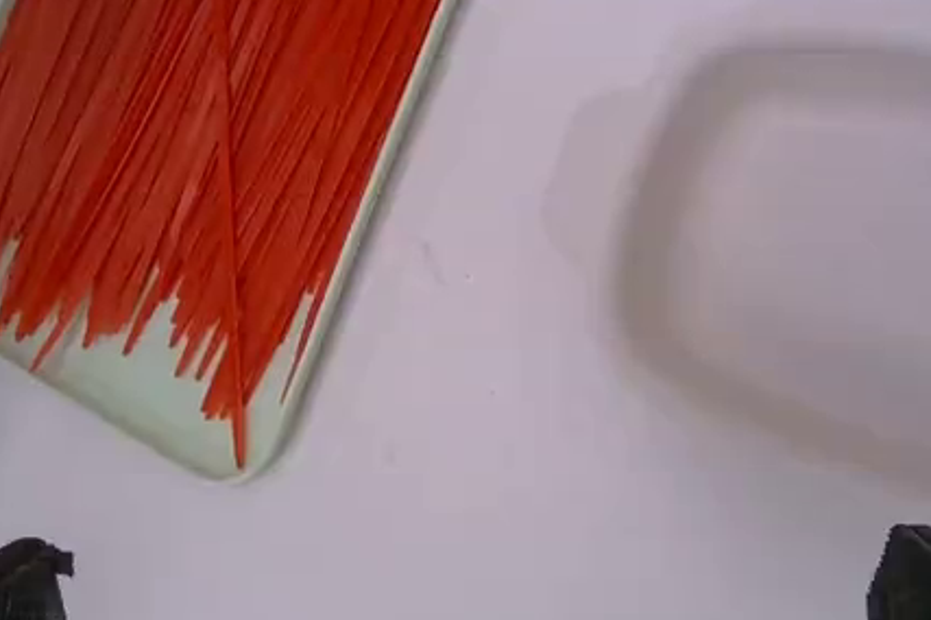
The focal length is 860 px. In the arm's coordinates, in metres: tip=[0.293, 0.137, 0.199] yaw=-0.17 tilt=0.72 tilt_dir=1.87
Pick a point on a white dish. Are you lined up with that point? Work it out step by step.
White dish: pixel (901, 280)
Spot straight below the gripper: (715, 464)
Offset right in the picture ≈ 0.066 m
Offset up in the picture ≈ 0.063 m
Picture right, in the arm's axes = (cos(yaw), sin(yaw)) = (cos(-0.17), sin(-0.17)) = (0.986, -0.169)
Picture up, in the arm's axes = (-sin(yaw), cos(yaw)) = (0.169, 0.986)
Move = offset right · picture right + offset up · picture up = 0.066 · (0.986, -0.169) + 0.063 · (0.169, 0.986) = (0.076, 0.051) m
Goal = tip + move = (0.293, 0.137) + (0.076, 0.051) = (0.369, 0.188) m
Distance to move = √(0.076² + 0.051²) = 0.092 m
Lined up (within 0.02 m)? 0.092 ≥ 0.02, so no
